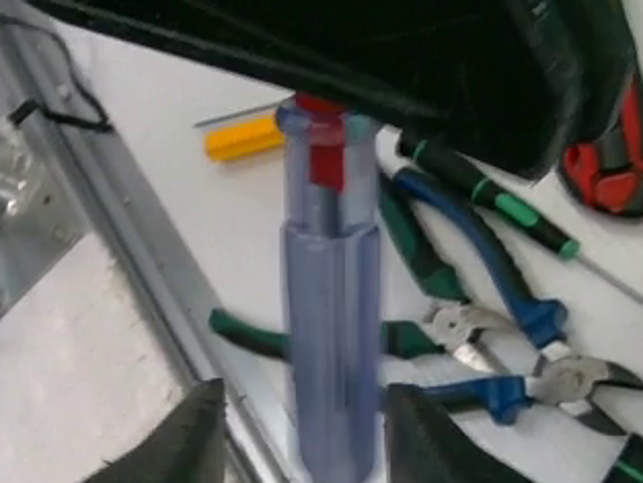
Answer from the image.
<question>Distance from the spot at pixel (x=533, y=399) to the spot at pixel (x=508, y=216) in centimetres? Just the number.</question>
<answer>7.9</answer>
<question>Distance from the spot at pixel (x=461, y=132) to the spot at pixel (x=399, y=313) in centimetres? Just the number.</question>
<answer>28.0</answer>
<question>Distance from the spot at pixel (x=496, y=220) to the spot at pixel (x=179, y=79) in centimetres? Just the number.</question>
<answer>21.9</answer>
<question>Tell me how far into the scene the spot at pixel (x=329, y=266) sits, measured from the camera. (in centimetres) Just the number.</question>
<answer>12.8</answer>
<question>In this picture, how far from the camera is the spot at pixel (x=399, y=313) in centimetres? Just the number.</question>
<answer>36.9</answer>
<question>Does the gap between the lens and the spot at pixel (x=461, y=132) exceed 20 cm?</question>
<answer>no</answer>
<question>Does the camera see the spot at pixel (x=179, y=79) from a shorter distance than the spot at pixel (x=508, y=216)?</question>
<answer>no</answer>
